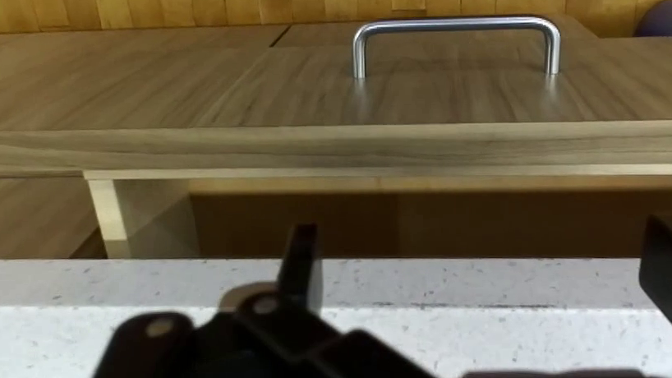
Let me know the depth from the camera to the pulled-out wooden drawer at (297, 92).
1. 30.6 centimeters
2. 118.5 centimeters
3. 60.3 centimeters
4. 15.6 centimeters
1
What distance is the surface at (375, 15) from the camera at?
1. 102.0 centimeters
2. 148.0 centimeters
1
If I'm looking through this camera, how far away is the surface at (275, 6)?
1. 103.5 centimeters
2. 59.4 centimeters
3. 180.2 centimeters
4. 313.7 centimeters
1
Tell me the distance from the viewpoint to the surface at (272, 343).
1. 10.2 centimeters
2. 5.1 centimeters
1
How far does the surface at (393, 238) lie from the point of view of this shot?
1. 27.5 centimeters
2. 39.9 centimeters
2
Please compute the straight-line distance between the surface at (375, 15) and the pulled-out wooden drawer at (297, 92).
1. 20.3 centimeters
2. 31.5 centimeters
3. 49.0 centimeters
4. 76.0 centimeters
4
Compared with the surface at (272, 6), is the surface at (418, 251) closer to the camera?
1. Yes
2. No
1
